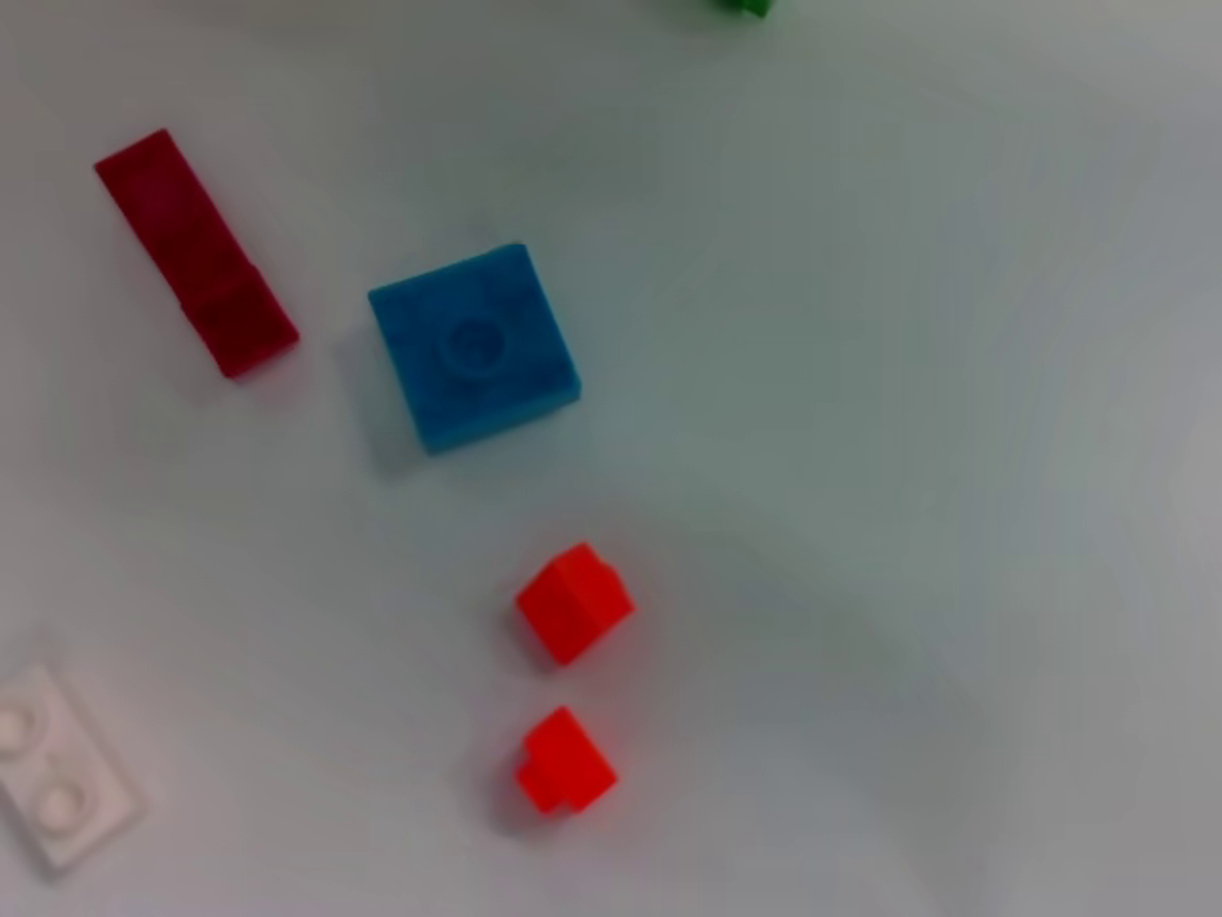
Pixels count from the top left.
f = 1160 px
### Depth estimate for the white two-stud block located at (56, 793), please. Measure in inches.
About 7.8 in.

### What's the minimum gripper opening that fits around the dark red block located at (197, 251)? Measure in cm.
About 1.5 cm.

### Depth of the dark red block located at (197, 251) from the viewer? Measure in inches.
About 8.9 in.

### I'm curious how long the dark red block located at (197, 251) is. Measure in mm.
About 51 mm.

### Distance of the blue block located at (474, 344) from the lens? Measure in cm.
About 22.2 cm.

